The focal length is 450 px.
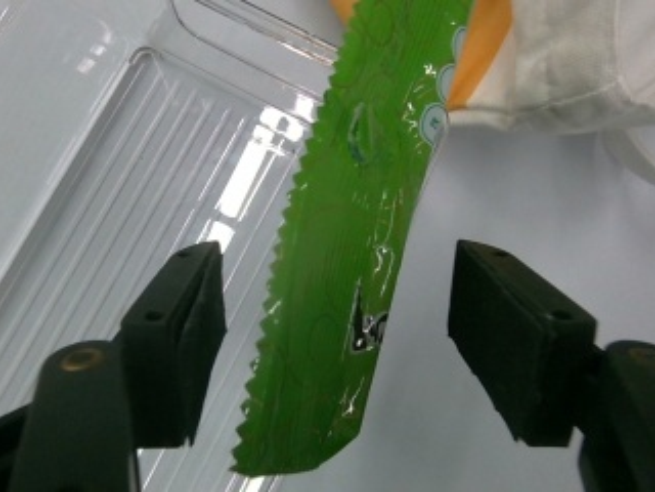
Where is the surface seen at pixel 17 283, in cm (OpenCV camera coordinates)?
(-15.0, 1.8, 20.3)

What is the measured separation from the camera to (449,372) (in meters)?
0.23

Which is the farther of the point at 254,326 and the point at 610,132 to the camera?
the point at 610,132

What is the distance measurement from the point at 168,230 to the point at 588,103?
0.18m

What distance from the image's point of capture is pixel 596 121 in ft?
0.53

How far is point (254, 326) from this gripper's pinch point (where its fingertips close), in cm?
11.3

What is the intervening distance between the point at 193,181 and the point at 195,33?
0.268ft

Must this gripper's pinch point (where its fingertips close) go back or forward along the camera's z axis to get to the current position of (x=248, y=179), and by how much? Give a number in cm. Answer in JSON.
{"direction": "forward", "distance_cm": 11.1}

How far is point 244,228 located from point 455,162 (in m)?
0.12

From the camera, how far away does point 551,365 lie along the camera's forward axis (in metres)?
0.07

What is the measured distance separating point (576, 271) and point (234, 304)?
179mm

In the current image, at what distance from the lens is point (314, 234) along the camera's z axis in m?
0.08

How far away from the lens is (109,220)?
0.697 feet

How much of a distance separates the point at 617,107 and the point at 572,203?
0.10 m

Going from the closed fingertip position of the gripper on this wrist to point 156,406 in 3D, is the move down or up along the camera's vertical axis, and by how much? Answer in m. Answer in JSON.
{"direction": "down", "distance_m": 0.018}

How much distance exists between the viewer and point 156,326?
67mm

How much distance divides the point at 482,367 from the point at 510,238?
163 millimetres

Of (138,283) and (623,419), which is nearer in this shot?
(623,419)

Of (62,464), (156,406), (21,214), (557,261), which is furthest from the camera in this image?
(557,261)

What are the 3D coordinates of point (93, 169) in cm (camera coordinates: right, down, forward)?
(-11.8, -3.9, 21.4)

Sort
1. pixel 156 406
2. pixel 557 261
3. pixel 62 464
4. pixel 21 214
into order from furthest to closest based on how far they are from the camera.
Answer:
1. pixel 557 261
2. pixel 21 214
3. pixel 156 406
4. pixel 62 464

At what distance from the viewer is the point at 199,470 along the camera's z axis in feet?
0.67

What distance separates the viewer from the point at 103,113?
0.22 metres

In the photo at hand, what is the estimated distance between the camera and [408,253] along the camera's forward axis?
23.1 cm

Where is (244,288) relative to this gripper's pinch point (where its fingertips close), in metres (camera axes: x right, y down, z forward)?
(-0.042, 0.013, 0.104)

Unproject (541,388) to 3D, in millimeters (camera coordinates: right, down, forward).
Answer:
(35, 23, 75)

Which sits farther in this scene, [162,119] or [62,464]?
[162,119]
